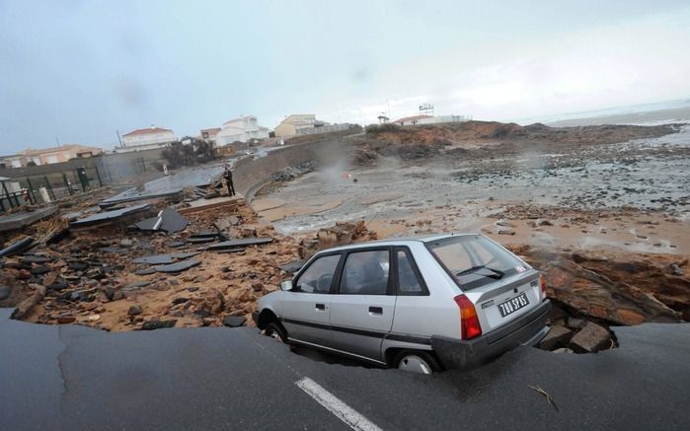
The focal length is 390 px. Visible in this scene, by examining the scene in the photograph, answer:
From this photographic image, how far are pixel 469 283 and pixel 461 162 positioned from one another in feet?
134

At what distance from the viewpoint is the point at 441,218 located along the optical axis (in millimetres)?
15555

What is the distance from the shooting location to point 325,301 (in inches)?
167

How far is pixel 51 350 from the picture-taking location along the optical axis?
5051 millimetres

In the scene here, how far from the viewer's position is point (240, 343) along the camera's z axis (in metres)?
4.88

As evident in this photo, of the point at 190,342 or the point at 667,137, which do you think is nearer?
the point at 190,342

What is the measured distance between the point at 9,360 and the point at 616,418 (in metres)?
6.41

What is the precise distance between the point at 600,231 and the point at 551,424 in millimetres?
10914

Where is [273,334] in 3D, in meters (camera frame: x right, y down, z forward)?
(-0.93, 1.57, 5.10)

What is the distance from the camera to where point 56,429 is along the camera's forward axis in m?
3.29

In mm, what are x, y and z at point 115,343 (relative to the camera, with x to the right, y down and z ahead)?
(-3097, 1728, 5238)

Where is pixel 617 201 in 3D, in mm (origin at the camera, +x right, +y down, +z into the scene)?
(11158, -566, 15930)

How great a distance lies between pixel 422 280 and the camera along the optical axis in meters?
3.46

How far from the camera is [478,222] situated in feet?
46.6

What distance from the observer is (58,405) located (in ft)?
12.0

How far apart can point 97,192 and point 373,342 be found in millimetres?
26465

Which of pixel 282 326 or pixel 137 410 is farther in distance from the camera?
pixel 282 326

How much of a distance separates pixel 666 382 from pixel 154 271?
9.63 metres

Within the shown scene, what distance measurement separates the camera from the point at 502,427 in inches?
112

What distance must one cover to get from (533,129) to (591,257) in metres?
69.1

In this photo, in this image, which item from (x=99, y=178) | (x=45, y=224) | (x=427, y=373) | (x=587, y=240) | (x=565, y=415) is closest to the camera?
(x=565, y=415)

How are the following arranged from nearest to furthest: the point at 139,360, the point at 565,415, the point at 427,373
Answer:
the point at 565,415, the point at 427,373, the point at 139,360
